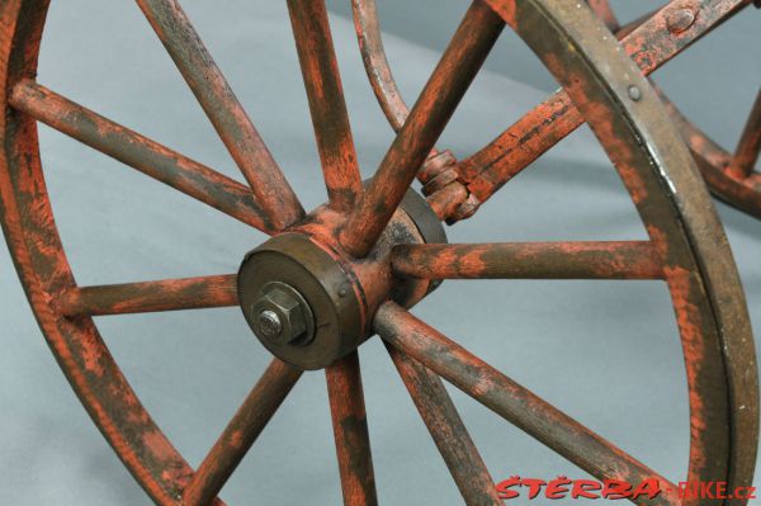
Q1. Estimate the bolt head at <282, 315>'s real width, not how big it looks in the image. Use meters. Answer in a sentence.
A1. Edge to edge, the bolt head at <282, 315> spans 0.038 meters.

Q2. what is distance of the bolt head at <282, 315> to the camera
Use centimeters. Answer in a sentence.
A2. From the viewpoint of this photo, the bolt head at <282, 315> is 95.5 centimeters away.

